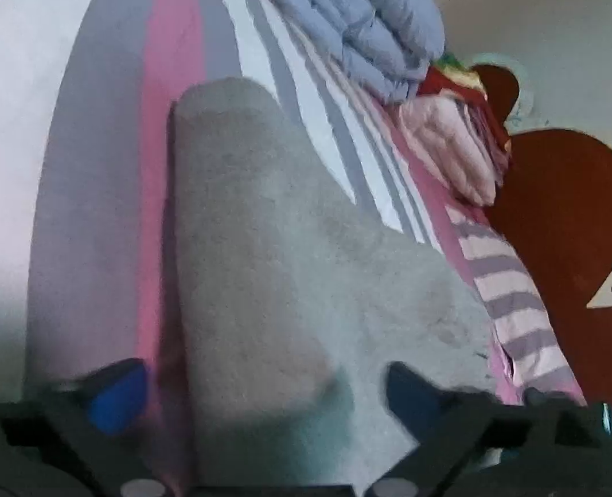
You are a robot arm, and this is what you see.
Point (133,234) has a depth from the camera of 0.149 meters.
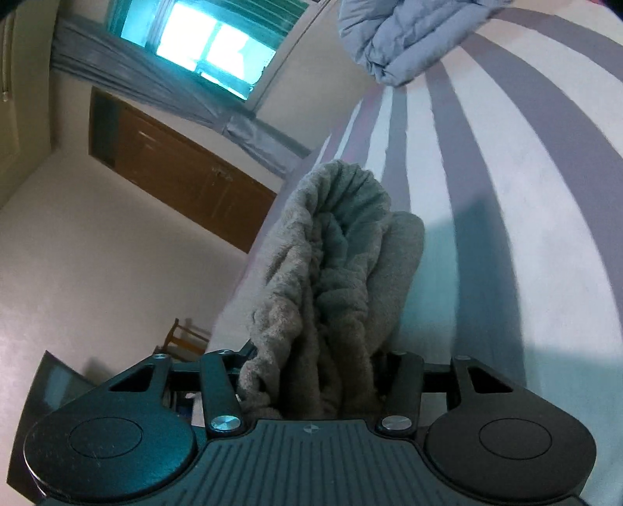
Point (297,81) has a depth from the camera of 1.388 meters.
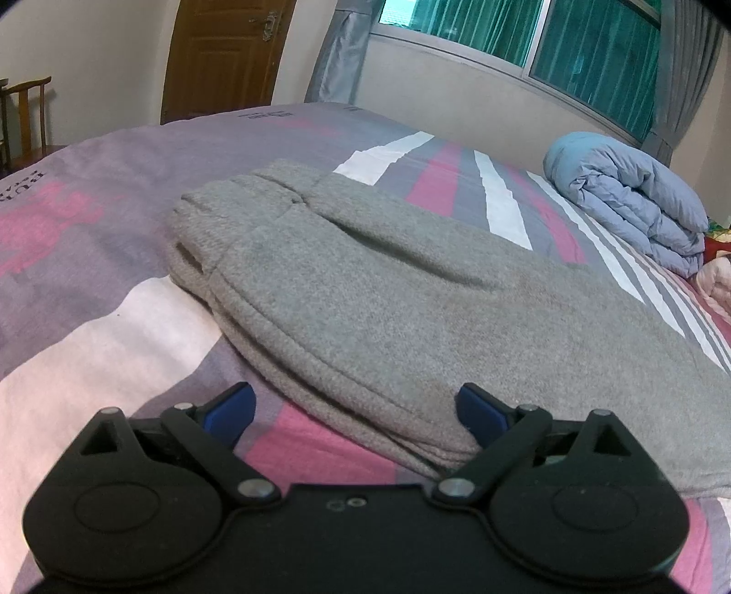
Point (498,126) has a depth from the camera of 1.402 meters.
